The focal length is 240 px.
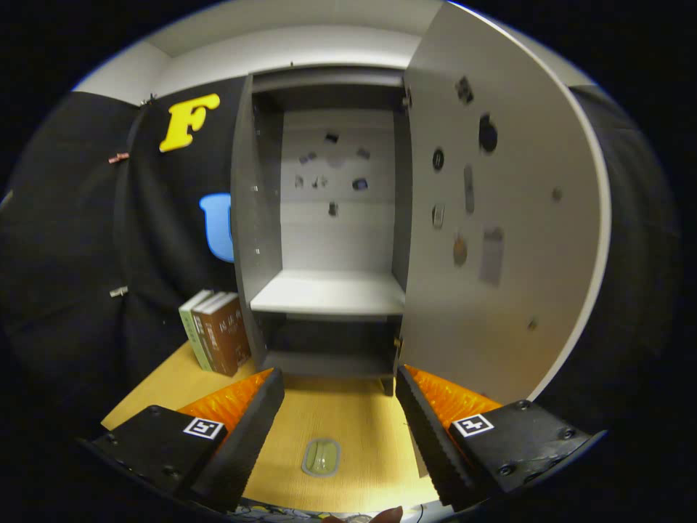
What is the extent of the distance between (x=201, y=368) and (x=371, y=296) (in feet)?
1.97

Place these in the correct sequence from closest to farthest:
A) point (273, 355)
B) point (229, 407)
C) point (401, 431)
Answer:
point (229, 407) < point (401, 431) < point (273, 355)

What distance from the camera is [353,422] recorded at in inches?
17.48

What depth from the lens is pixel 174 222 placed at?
2.276ft

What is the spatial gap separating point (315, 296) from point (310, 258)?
0.24 m

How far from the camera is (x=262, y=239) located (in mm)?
557

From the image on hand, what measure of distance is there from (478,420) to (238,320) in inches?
27.14

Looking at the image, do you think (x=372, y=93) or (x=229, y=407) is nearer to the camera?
(x=229, y=407)

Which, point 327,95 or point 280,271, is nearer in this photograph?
point 327,95

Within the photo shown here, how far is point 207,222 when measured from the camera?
2.324 feet

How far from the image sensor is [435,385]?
109 millimetres

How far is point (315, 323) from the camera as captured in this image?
74.1 centimetres

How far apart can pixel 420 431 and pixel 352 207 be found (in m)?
0.69

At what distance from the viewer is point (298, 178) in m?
0.69

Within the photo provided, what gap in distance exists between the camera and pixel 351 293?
576 millimetres

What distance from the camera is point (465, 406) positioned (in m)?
0.08

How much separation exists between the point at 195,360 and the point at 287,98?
3.147 ft

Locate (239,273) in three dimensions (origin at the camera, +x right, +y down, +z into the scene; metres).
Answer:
(-0.216, 0.026, 0.437)

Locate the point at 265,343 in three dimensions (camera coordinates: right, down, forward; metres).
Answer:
(-0.212, 0.240, 0.548)

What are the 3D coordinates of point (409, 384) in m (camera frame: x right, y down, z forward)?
(0.035, 0.079, 0.115)

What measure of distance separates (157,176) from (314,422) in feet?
3.53

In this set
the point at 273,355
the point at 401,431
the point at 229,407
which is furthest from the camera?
the point at 273,355

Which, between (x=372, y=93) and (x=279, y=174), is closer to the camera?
(x=372, y=93)
